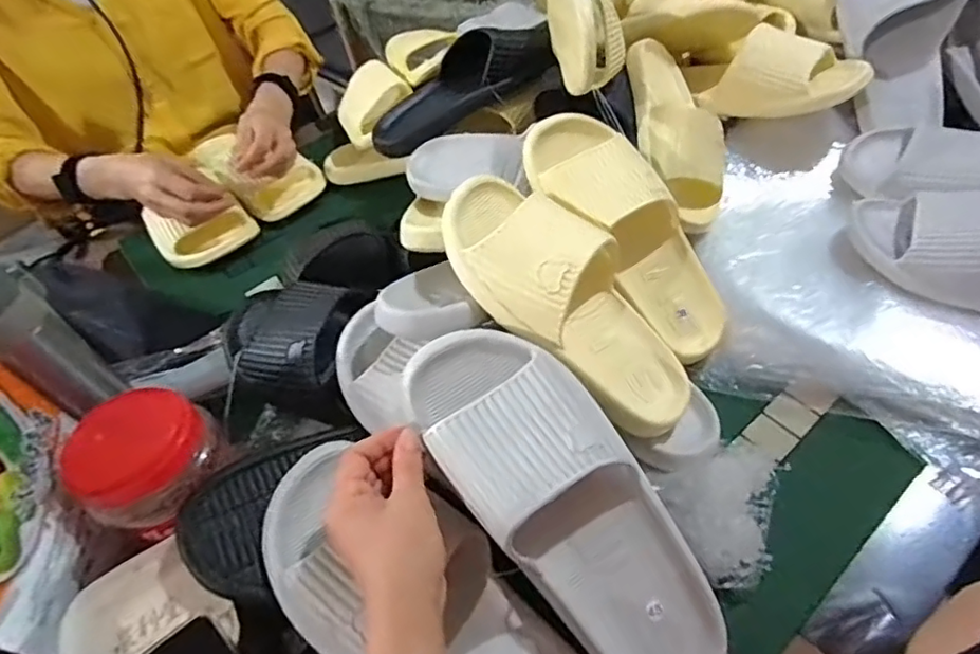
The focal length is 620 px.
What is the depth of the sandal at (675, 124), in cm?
68.2
